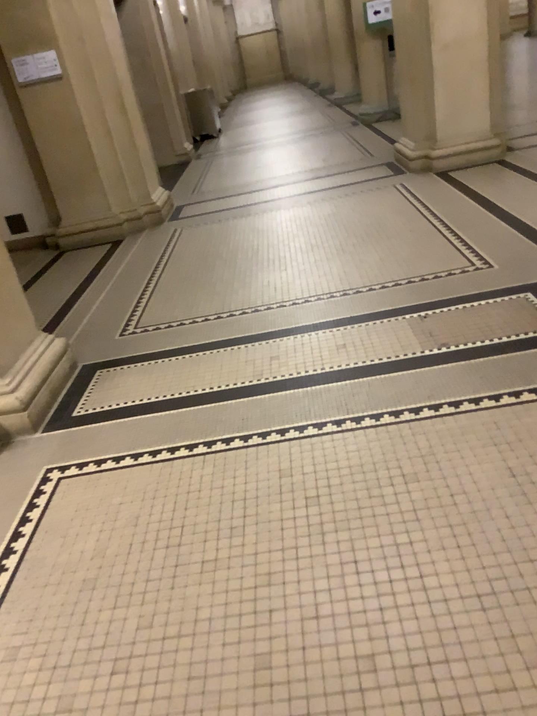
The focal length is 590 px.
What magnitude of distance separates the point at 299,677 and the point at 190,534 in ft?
2.17

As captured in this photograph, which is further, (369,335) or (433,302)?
(433,302)

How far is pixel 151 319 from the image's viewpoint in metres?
3.91

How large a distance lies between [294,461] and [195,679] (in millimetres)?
898

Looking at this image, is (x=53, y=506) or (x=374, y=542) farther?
(x=53, y=506)

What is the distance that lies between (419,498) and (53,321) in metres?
3.20

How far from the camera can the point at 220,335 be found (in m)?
3.47

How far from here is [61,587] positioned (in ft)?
6.22

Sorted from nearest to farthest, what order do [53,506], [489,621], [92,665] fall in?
1. [489,621]
2. [92,665]
3. [53,506]

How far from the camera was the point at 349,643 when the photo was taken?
60.5 inches

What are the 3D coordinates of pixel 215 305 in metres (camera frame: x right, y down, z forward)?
(-0.35, -0.30, 3.94)

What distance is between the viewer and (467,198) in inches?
196

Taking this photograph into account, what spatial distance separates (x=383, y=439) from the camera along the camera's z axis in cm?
229

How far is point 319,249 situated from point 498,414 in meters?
2.55

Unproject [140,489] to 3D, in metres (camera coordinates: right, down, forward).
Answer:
(-0.50, 0.54, 2.29)

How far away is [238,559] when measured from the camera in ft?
6.12

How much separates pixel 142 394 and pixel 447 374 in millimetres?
1487

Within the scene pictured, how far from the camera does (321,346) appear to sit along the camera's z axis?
10.2ft

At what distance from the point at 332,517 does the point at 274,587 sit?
12.8 inches

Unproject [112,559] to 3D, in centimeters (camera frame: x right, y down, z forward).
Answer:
(-52, 70, 197)

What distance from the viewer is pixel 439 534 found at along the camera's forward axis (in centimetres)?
180

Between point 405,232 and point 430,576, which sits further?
point 405,232

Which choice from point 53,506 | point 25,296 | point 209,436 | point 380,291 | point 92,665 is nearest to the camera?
point 92,665
